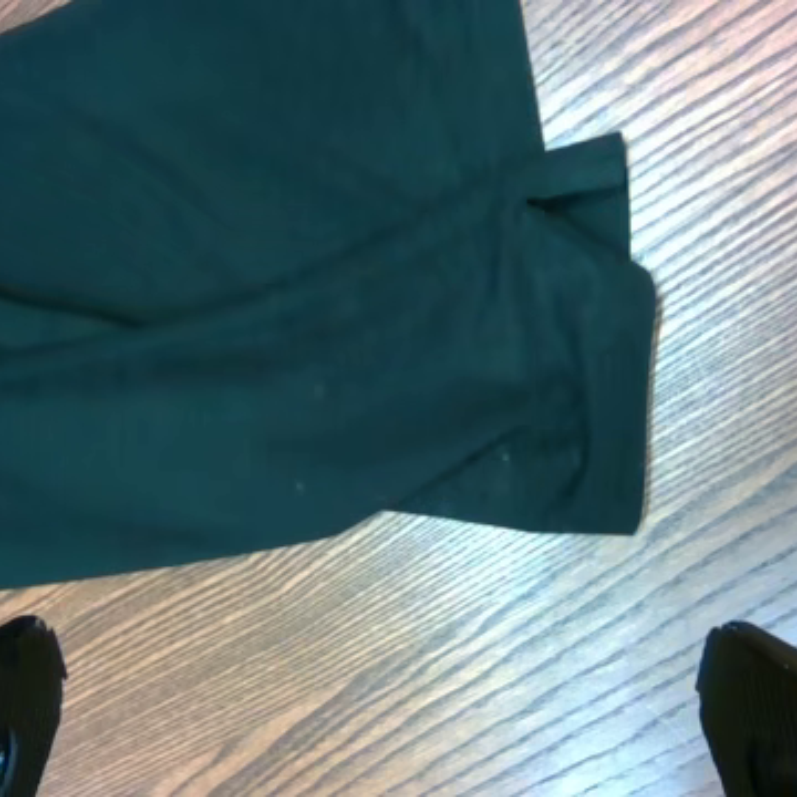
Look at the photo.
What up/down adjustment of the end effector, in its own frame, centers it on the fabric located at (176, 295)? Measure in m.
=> down 0.029 m
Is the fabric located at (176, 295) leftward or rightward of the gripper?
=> left
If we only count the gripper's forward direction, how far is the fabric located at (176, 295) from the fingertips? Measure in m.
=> 0.263 m
